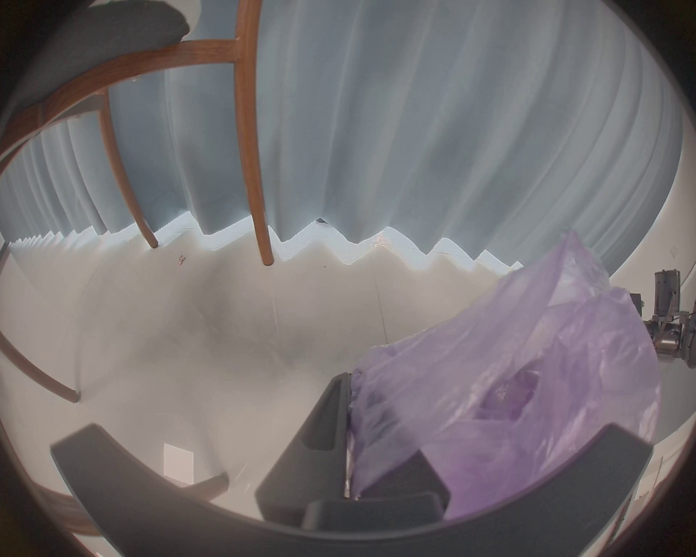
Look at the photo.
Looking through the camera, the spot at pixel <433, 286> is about 51cm away.
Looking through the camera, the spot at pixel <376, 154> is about 31cm away.
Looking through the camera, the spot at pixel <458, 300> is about 49cm away.
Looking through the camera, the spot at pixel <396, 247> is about 58cm away.
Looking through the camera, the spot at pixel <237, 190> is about 38cm away.
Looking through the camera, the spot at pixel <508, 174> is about 37cm away.
